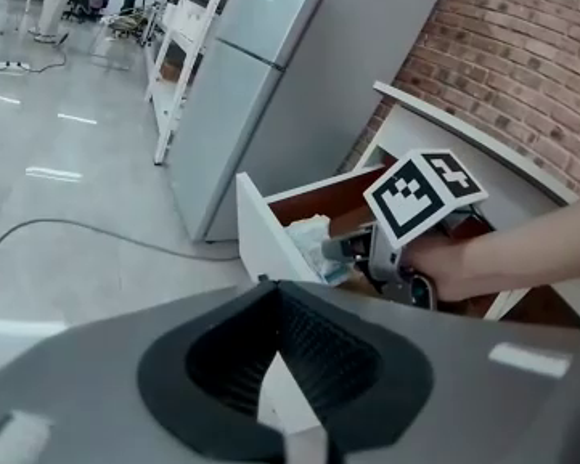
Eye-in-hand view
> How far does the drawer at pixel (270, 227) sit from the white fridge at pixel (301, 31) in cm?
52.0
> What distance is the drawer at pixel (270, 227) from the camera at in cm?
23.5
> What is the depth value of the point at (412, 280) in cm?
22.1
> Can you tell me which is farther away, the white fridge at pixel (301, 31) or the point at (431, 235)?
white fridge at pixel (301, 31)
> Find the depth of the point at (402, 44). [cm]
64.8
> Camera-wise, the point at (307, 222) or the point at (58, 246), which is closer?
point at (307, 222)
> What's the z-distance of the point at (138, 48) from the camera in cm?
265.2
> please estimate depth for the point at (331, 45)
[cm]
52.1
